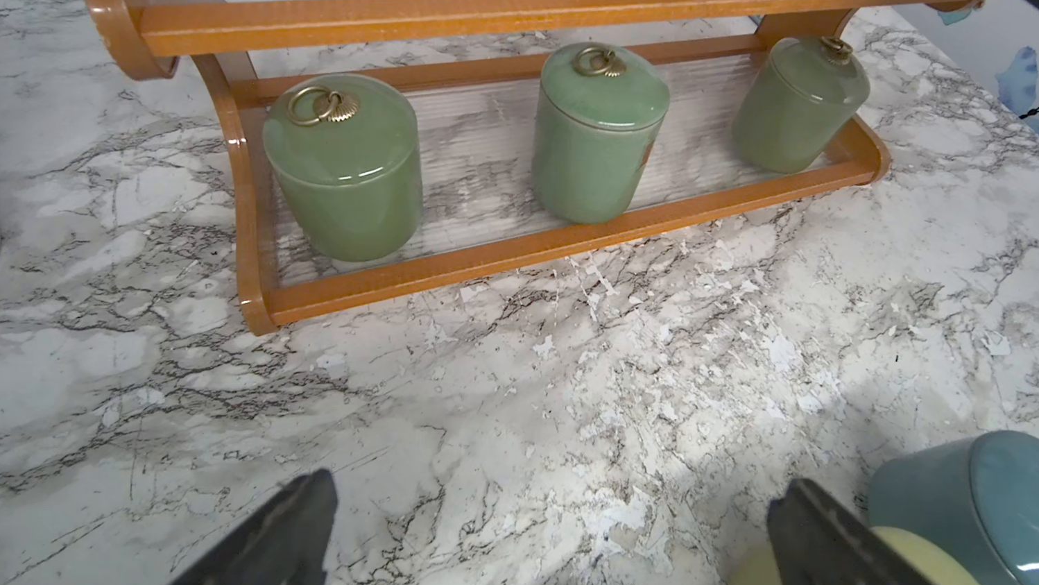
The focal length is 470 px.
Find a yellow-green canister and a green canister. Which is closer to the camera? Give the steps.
Yellow-green canister: pixel (813, 85), depth ~ 33.2 cm
Green canister: pixel (605, 96), depth ~ 26.7 cm
Compare the depths: 26.7 < 33.2
Closer to the camera: green canister
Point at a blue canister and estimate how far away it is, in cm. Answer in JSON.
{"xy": [993, 495], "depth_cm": 21.3}
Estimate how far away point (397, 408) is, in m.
0.26
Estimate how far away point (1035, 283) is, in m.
0.40
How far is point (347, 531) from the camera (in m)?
0.23
